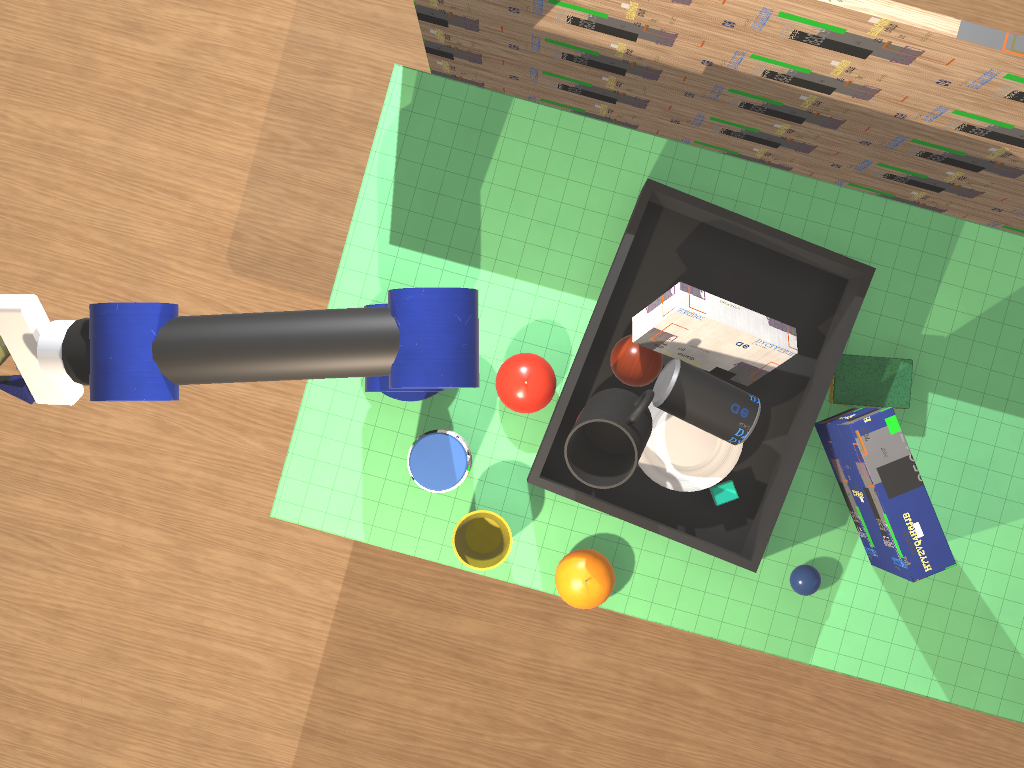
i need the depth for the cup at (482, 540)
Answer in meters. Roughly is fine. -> 2.6m.
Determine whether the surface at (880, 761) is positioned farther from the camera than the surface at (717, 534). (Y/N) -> Y.
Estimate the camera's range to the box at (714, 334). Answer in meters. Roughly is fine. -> 2.4m.
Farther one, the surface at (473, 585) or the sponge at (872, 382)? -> The surface at (473, 585).
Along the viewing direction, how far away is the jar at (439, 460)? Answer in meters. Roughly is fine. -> 2.4m.
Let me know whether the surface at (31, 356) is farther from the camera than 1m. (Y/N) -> Y.
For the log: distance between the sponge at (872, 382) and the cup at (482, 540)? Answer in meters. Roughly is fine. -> 0.5m.
